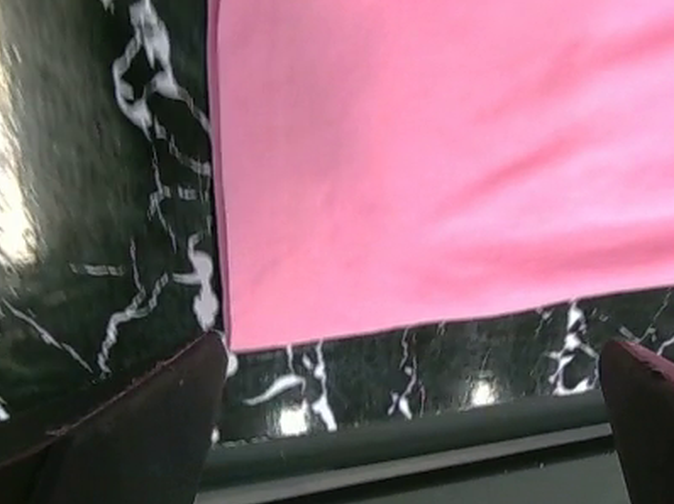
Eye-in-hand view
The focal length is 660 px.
the pink cloth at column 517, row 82 approach depth from the jaw tips ... 12.1 cm
the pink cloth offset left or right of the jaws ... right 3.5 cm
